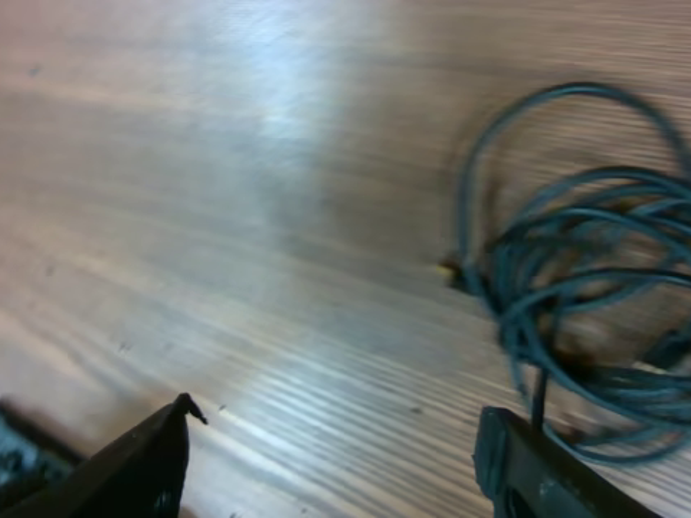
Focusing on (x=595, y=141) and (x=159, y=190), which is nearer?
(x=595, y=141)

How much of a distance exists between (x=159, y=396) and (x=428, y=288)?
10.67 inches

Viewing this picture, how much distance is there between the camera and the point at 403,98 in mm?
278

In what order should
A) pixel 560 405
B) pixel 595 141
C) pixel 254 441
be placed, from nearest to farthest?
1. pixel 595 141
2. pixel 560 405
3. pixel 254 441

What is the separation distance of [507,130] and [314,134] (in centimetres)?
12.1

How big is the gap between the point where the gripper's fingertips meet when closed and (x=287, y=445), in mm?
284

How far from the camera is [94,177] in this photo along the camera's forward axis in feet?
1.348

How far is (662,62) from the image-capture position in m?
0.221

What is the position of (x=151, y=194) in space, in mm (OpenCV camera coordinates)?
(-160, -53, 382)

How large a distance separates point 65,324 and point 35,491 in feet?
0.545

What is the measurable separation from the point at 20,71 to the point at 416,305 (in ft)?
1.436

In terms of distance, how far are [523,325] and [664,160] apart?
0.106m

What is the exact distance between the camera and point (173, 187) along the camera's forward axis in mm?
370

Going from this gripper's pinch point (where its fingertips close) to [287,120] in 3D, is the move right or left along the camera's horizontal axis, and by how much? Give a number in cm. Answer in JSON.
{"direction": "left", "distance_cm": 3.8}

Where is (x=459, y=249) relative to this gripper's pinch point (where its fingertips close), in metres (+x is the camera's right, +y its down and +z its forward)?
(0.069, -0.040, 0.181)

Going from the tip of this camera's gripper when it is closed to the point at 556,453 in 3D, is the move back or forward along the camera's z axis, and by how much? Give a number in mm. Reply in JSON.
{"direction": "back", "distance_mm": 23}

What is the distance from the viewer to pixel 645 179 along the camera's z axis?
0.741ft

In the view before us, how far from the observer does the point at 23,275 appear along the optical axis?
482mm

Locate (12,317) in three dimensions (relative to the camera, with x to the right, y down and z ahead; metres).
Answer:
(-0.366, 0.064, 0.503)

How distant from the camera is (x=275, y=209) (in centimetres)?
32.9

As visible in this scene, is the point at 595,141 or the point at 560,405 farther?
the point at 560,405

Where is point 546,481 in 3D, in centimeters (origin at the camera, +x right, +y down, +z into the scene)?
(2.9, 3.2, 6.8)

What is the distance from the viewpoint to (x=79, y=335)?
0.453 meters

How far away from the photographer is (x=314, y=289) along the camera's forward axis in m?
0.324

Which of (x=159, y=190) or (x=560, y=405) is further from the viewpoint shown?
(x=159, y=190)

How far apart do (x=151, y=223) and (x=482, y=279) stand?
10.64 inches

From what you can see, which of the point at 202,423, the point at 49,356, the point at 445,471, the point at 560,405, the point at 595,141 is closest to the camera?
the point at 595,141
